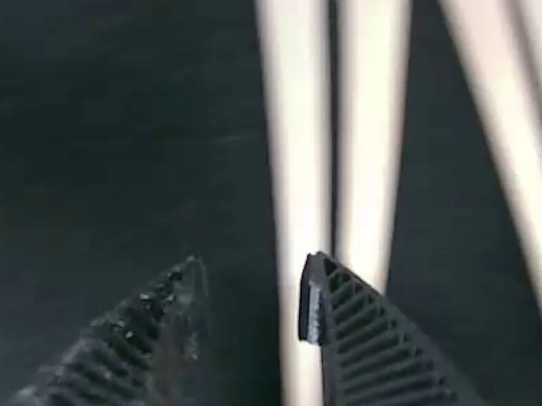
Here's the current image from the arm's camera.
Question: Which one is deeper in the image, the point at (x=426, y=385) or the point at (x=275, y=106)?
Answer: the point at (x=275, y=106)

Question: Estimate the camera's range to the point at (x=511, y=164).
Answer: 145 millimetres

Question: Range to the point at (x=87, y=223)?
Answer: 136 millimetres

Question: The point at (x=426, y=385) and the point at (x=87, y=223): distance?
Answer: 81 millimetres

